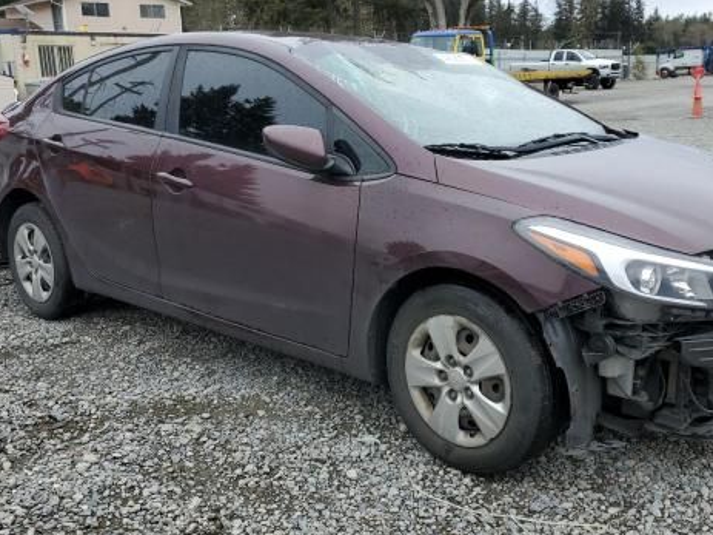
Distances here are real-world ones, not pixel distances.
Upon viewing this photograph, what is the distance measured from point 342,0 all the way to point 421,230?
40340 mm

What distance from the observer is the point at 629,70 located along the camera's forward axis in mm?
53658

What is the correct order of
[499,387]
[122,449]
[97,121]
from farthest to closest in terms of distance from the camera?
1. [97,121]
2. [122,449]
3. [499,387]

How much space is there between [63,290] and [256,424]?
1.77 metres

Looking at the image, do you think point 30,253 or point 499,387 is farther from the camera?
point 30,253

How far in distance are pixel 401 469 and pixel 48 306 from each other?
263 centimetres

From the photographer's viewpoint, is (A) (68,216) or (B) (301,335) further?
(A) (68,216)

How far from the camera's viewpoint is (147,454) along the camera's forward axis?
3124 millimetres

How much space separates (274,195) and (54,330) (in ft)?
6.60

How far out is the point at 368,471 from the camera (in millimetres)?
2938

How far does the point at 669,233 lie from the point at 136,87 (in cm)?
278

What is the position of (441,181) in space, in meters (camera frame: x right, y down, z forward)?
(0.31, -0.31, 2.82)

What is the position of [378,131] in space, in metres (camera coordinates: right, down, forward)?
(0.08, -0.52, 3.03)

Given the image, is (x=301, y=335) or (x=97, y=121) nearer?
(x=301, y=335)

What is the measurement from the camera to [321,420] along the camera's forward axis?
335cm

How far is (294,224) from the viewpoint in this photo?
3172 millimetres

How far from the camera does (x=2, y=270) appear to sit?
19.4 ft

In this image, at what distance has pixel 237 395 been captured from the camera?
143 inches

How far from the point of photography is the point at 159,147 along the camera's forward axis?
12.4 ft

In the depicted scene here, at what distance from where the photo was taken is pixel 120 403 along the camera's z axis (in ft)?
11.8

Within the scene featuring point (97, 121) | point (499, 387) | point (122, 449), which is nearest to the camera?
point (499, 387)

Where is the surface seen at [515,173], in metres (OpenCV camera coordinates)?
(0.57, -0.34, 2.78)

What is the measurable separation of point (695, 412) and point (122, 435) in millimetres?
2218
